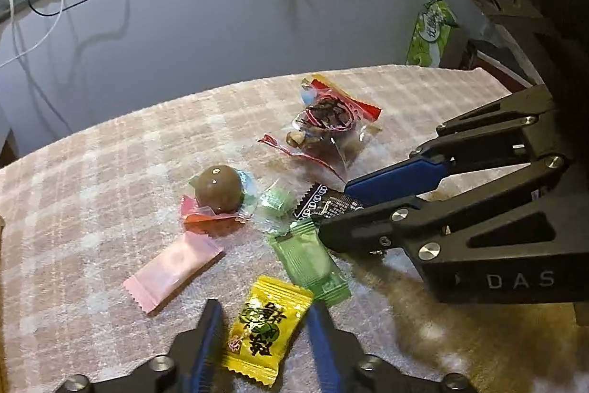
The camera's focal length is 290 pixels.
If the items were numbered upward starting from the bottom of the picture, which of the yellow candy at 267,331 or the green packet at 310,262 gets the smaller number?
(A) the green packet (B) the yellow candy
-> B
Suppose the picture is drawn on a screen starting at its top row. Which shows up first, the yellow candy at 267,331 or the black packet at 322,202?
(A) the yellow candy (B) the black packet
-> B
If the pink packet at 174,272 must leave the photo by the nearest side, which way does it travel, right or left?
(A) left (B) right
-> A
